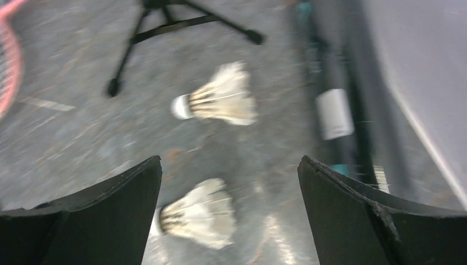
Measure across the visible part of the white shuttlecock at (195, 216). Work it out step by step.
Physical span ~ 5.3 cm
Opposite edges: (191, 238), (202, 182)
Apparent span = sqrt((202 - 191)**2 + (238 - 182)**2) = 57 px
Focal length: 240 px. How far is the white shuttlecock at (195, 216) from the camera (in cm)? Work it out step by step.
Depth = focal length * physical span / apparent span = 240 * 5.3 / 57 = 22.3 cm
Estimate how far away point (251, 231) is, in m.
0.250
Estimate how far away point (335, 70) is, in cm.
25.1
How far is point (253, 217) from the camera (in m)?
0.252
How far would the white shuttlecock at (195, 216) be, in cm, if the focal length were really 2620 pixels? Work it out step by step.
Depth = focal length * physical span / apparent span = 2620 * 5.3 / 57 = 243.6 cm
